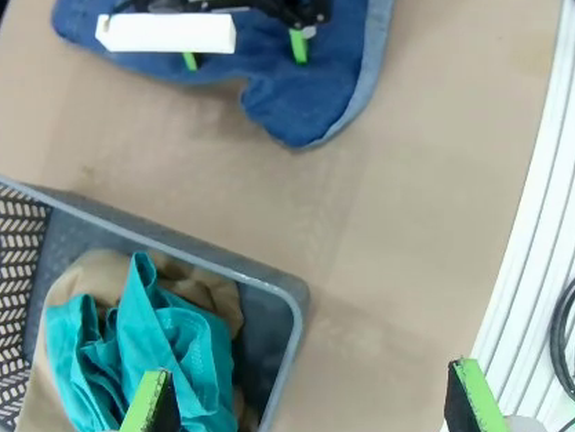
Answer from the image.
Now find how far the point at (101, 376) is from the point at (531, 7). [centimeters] 48.4
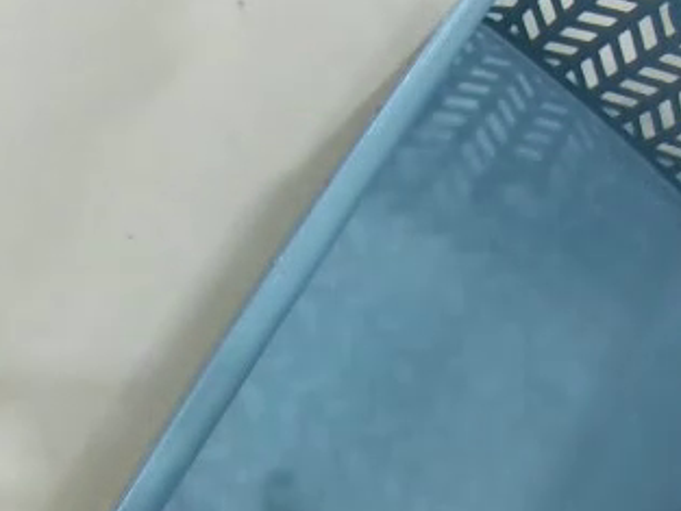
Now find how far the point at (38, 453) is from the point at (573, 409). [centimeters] 19.3
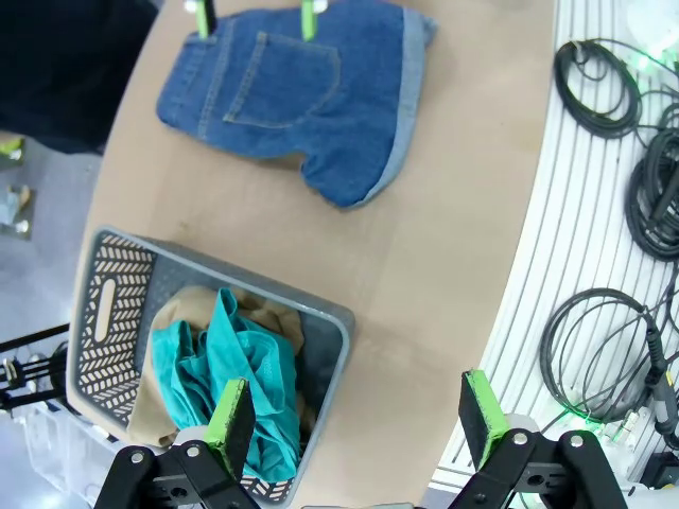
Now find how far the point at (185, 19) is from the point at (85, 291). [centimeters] 42.6
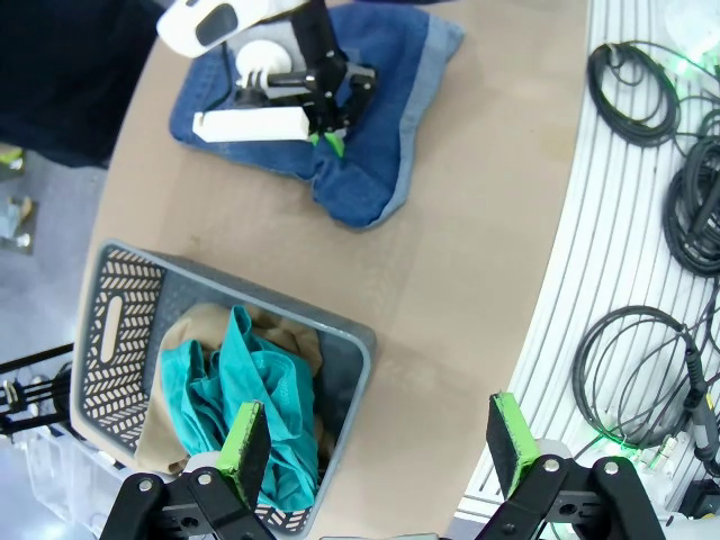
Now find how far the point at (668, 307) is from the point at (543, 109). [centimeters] 37.9
